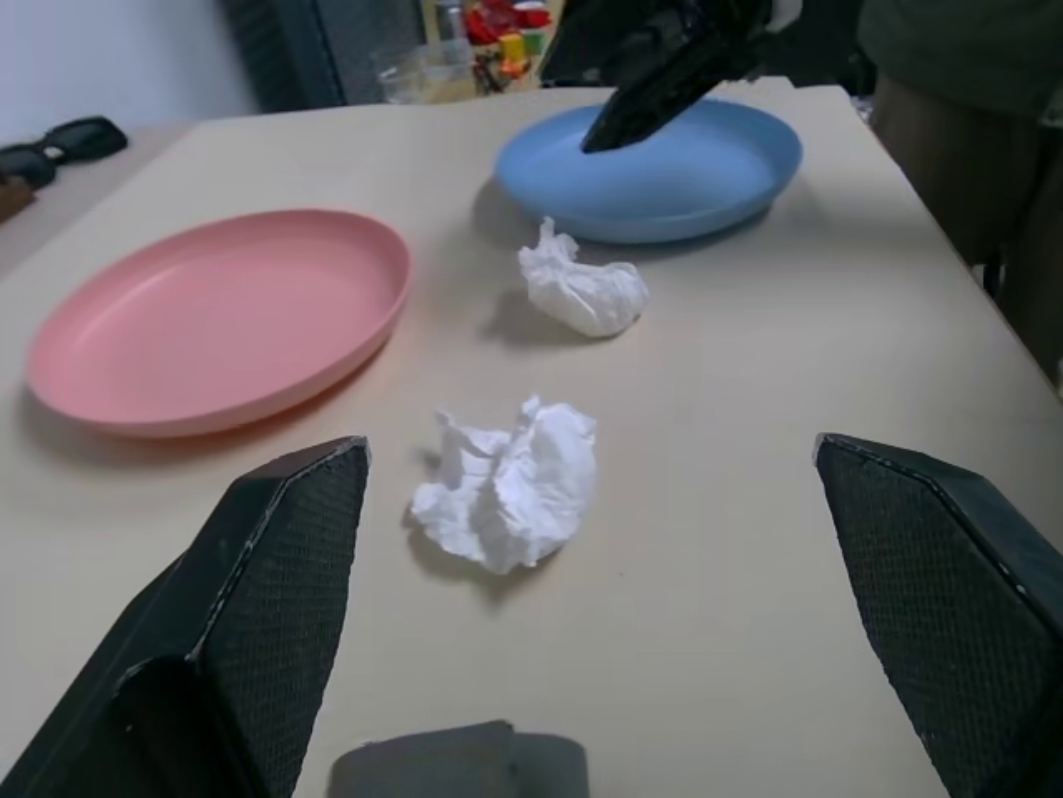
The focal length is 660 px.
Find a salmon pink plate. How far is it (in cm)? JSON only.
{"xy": [263, 315], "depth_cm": 35.7}
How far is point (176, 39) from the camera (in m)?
0.921
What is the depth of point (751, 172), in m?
0.426
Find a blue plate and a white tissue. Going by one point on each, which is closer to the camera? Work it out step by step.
Blue plate: at (718, 165), depth ≈ 44.0 cm
White tissue: at (507, 497), depth ≈ 21.8 cm
Compare the depths: 21.8 < 44.0
Answer: white tissue
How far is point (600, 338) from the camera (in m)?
0.318
